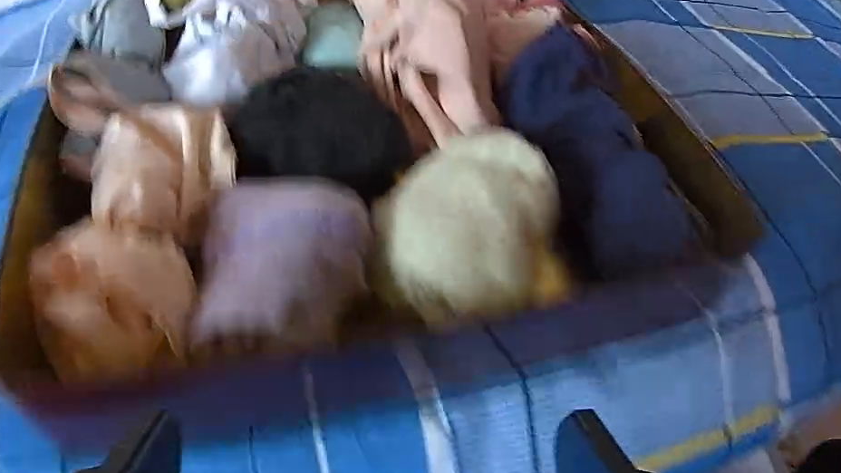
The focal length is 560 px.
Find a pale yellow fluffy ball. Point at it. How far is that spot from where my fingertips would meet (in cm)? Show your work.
Where the fingertips would meet: at (363, 398), depth: about 13.1 cm
Pale yellow fluffy ball: at (467, 227), depth: about 18.6 cm
Forward = object depth - fingertip depth = 18.6 - 13.1 = 5.5 cm
Right of the fingertips: about 3.5 cm
Down from the fingertips: about -4.3 cm
Distance = sqrt(forward^2 + right^2 + down^2) = sqrt(5.5^2 + 3.5^2 + (-4.3)^2) = 7.8 cm
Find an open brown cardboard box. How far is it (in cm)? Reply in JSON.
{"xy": [689, 146], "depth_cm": 21.2}
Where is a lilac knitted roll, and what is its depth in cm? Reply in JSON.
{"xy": [281, 264], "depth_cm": 18.5}
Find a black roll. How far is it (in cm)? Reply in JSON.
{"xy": [322, 128], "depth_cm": 23.2}
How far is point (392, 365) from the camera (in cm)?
17.7
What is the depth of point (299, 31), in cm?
30.6
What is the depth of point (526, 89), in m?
0.232
